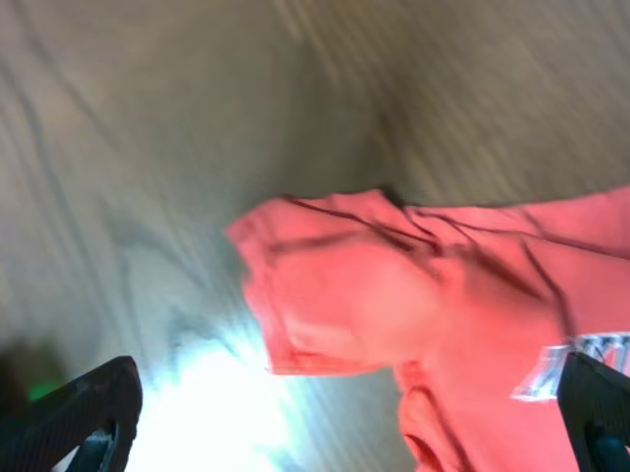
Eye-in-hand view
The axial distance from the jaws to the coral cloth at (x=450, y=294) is 7.2 inches.
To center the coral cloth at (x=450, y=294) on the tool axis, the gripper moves 2.8 inches right and 3.6 inches down.
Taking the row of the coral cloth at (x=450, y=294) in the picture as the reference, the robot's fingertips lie below it.
